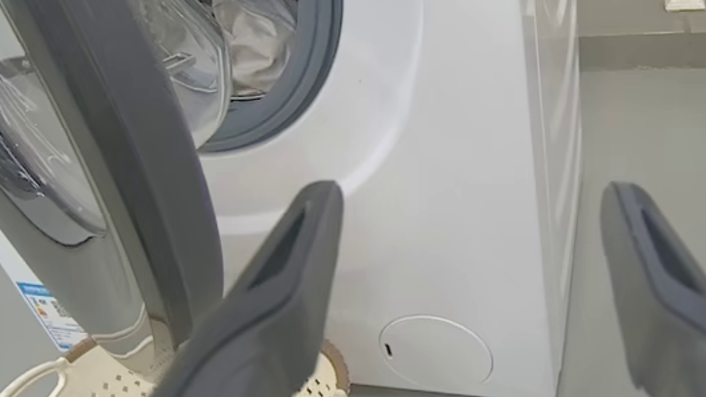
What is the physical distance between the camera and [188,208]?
0.274 metres

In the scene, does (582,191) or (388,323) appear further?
(582,191)

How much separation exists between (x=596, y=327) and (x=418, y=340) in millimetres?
193

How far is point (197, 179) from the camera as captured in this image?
274 millimetres

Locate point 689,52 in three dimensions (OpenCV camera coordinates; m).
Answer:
(0.509, -0.216, 0.911)

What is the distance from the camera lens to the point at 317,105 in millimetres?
495

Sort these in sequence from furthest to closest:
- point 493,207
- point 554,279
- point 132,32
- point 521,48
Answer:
point 554,279, point 493,207, point 521,48, point 132,32

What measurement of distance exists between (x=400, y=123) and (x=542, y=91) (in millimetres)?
103

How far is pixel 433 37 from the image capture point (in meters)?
0.401

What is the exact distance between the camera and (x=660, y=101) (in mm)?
906

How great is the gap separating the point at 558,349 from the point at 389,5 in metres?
0.329

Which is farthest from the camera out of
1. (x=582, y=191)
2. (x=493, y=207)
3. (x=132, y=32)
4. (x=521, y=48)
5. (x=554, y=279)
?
(x=582, y=191)

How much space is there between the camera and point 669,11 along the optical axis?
93.2cm

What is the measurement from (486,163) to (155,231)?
24.3 cm

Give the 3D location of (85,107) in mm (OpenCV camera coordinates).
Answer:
(-91, -32, 239)

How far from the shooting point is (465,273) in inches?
20.09

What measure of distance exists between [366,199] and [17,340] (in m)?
0.561

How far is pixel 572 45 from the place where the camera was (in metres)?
0.659

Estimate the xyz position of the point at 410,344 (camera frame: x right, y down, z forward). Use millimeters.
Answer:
(52, 123, 583)

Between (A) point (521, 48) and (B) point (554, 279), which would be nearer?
(A) point (521, 48)

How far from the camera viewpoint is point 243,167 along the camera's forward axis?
1.843 ft

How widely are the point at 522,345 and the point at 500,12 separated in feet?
0.935
